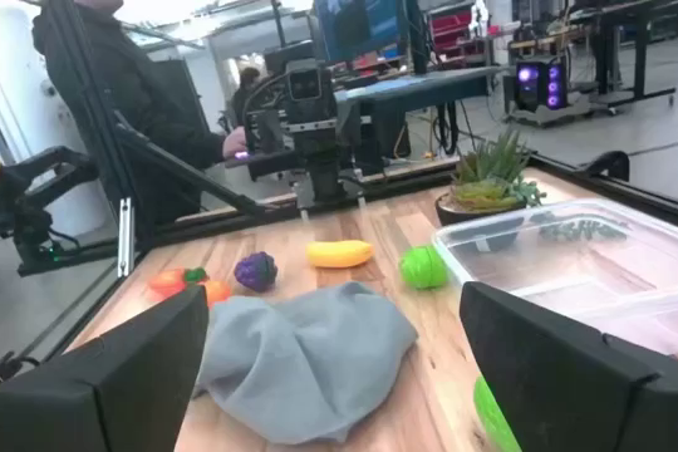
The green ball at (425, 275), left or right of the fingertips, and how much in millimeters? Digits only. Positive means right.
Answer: 123
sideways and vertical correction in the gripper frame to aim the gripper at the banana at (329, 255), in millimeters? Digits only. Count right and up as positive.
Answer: 31, -163
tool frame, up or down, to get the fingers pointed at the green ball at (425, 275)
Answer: down
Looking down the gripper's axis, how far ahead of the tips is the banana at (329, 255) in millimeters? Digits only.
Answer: 387
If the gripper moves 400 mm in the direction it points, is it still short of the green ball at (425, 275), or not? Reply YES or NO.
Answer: NO
